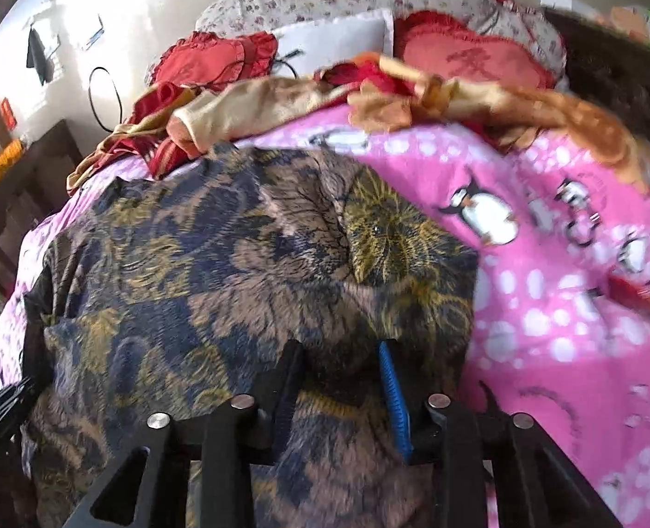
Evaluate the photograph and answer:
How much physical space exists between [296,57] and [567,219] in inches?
23.53

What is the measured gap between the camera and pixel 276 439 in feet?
0.217

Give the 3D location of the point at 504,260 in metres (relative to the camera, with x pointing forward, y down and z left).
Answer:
(0.133, -0.003, -0.097)

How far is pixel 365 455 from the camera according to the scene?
3.43 inches

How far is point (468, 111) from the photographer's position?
259mm

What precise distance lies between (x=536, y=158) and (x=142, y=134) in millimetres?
494

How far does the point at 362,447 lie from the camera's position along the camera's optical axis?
8.9cm

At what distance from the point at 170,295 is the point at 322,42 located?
2.090 ft

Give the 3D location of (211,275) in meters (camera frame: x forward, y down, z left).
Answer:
(0.143, 0.006, 0.061)

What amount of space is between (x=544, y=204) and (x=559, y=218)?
0.022 metres

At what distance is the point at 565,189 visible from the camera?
8.70 inches

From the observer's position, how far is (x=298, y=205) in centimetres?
15.3

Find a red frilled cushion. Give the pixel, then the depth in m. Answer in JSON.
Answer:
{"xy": [472, 52], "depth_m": 0.455}

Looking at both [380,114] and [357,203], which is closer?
[357,203]

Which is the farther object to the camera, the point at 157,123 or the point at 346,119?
the point at 157,123

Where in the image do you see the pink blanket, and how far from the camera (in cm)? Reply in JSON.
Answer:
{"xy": [573, 288], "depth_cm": 11.5}

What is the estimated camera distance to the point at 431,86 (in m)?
0.212

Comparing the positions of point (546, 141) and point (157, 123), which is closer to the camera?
point (546, 141)

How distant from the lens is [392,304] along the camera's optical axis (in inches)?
4.65
